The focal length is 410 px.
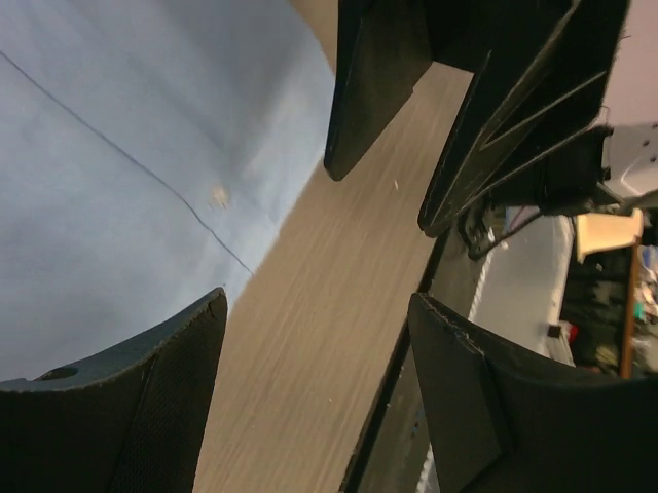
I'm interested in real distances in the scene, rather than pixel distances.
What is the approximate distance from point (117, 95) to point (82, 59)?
0.016 metres

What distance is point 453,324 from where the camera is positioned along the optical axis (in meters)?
0.110

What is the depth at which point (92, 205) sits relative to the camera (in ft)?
0.523

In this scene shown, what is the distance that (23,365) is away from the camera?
0.146m

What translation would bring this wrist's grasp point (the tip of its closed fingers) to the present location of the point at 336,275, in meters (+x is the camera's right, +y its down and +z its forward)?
(0.009, 0.002, 0.159)

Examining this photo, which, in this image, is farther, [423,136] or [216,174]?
[423,136]

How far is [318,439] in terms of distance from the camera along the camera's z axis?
0.300 m

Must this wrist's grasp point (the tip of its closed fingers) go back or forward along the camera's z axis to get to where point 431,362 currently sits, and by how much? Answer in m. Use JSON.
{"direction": "back", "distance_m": 0.029}

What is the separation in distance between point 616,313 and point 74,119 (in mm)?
3532

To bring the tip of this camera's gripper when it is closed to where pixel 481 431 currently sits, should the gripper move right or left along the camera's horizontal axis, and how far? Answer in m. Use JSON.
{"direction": "right", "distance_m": 0.035}

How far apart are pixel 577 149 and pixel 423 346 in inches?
16.36

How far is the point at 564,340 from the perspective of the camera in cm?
85.7

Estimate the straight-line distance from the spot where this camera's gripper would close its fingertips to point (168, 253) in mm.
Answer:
81

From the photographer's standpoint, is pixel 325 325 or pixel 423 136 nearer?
pixel 325 325

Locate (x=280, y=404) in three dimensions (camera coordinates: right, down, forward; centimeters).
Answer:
(-3.3, 10.4, 26.9)

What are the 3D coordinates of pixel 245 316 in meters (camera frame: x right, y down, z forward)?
(-0.051, 0.041, 0.243)

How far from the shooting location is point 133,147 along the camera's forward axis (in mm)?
169

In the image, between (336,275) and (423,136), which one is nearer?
(336,275)

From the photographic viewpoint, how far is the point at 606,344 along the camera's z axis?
9.284 feet

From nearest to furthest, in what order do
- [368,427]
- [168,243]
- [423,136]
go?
[168,243]
[368,427]
[423,136]

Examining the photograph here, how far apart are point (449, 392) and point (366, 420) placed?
0.267 metres

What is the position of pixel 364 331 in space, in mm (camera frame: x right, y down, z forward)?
(29, 69, 339)

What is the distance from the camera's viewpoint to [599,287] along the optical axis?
3.068 meters

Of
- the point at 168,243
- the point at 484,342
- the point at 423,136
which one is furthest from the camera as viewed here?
the point at 423,136

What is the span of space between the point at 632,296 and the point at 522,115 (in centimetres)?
334.8

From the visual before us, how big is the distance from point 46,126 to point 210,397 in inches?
4.53

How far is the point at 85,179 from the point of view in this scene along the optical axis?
0.157 m
